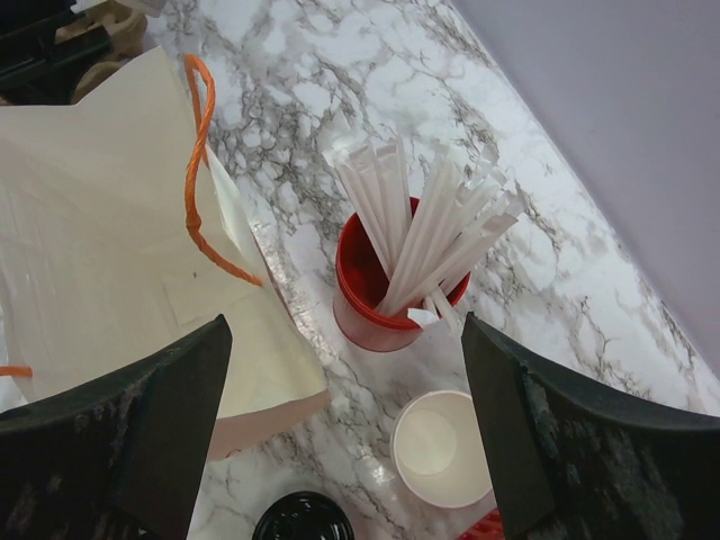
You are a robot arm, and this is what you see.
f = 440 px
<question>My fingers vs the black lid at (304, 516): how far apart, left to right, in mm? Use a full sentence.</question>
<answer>The TCP must translate sideways to align with the black lid at (304, 516), by 46 millimetres to the left.</answer>
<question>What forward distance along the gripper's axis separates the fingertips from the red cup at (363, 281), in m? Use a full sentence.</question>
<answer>The red cup at (363, 281) lies ahead of the gripper tips, along the gripper axis, by 0.211 metres.</answer>
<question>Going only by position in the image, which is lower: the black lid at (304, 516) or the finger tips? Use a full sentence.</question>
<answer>The black lid at (304, 516) is lower in the image.</answer>
